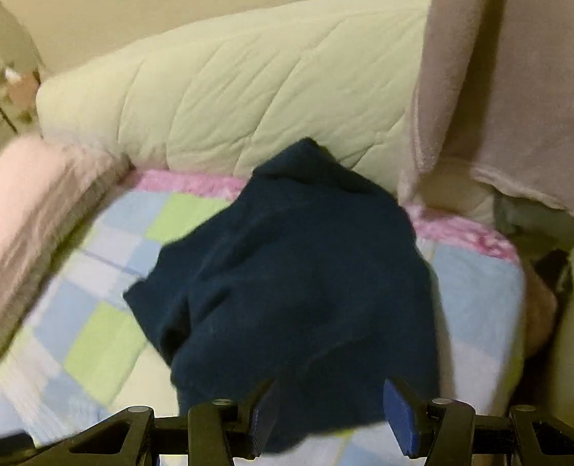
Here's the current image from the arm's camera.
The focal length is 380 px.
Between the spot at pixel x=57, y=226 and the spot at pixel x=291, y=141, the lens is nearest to the spot at pixel x=291, y=141.
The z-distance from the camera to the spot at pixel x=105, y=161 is 72.2cm.
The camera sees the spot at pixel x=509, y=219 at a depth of 38.2cm.
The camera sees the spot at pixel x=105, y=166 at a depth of 72.4cm.
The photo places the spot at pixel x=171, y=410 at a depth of 38.8cm.
